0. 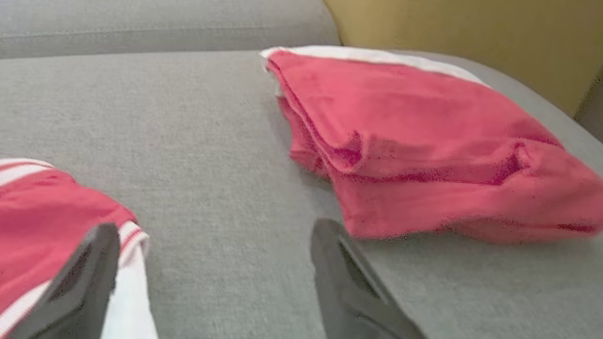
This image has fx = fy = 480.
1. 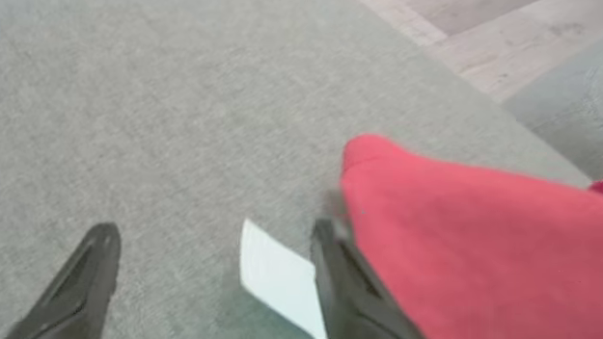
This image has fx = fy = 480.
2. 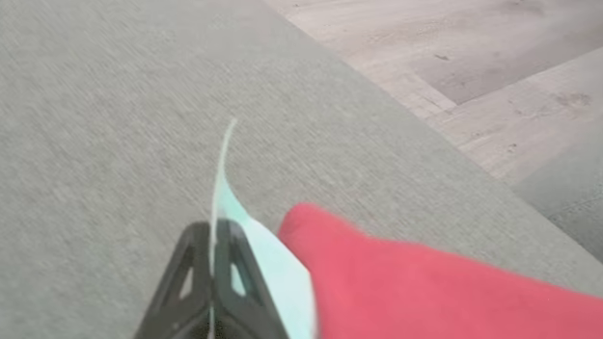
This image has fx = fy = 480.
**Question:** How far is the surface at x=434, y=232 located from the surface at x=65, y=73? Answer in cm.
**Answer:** About 19 centimetres, straight-line.

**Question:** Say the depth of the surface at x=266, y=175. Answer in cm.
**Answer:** Around 21 centimetres.

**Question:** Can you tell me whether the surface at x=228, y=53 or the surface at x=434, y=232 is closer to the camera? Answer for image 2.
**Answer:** The surface at x=434, y=232 sits closer.

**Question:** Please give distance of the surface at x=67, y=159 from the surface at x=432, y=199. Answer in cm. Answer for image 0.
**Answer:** The distance is about 19 centimetres.

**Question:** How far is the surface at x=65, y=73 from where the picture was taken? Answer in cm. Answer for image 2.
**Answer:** The camera is 22 centimetres from the surface at x=65, y=73.

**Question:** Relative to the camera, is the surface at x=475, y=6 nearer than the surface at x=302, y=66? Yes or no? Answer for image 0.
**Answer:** no

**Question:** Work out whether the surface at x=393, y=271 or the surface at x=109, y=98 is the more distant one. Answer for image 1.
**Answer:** The surface at x=109, y=98 is further away.

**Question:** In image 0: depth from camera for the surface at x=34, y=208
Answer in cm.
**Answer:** 20 centimetres, roughly.

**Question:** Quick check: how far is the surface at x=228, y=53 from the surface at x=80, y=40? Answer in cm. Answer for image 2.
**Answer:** Just about 9 centimetres.

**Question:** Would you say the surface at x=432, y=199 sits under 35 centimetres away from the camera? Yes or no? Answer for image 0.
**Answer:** yes

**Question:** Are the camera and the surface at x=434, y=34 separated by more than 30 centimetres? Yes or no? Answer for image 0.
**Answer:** yes

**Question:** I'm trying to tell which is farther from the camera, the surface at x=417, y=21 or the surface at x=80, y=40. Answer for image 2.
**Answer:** It would be the surface at x=417, y=21.

